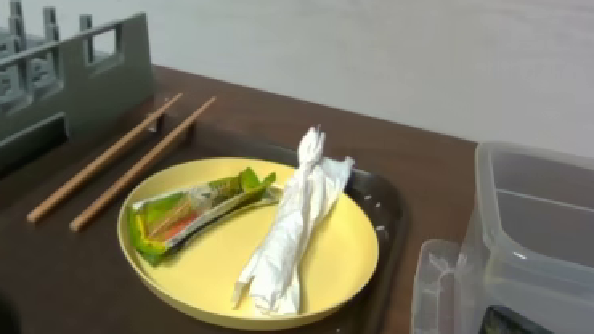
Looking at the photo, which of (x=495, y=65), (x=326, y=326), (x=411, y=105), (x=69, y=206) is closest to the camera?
(x=326, y=326)

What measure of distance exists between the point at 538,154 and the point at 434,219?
0.388ft

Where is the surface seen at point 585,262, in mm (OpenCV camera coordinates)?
(190, 64, 384)

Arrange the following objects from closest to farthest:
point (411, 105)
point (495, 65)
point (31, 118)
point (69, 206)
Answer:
point (69, 206) → point (31, 118) → point (495, 65) → point (411, 105)

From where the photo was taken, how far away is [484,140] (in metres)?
0.60

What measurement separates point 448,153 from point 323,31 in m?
0.19

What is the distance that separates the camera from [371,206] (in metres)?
0.46

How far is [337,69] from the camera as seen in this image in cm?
61.8

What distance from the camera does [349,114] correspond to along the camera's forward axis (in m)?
0.63

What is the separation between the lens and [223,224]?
15.51 inches

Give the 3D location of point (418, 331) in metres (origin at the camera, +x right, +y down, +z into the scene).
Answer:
(0.074, 0.102, 0.341)

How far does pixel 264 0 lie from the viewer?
0.61 meters

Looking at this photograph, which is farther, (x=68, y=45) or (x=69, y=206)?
(x=68, y=45)

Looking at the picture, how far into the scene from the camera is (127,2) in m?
0.67

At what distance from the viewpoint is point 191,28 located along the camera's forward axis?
652 millimetres

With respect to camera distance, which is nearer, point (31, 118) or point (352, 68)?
point (31, 118)

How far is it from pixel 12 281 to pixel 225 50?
0.41 m

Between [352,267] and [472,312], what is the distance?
8.1cm

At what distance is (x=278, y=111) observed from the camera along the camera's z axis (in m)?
0.61

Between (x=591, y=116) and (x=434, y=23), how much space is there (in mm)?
176

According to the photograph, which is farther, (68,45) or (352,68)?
(352,68)

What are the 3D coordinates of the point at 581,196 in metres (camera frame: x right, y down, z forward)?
(0.179, 0.019, 0.364)

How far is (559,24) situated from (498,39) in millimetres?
52
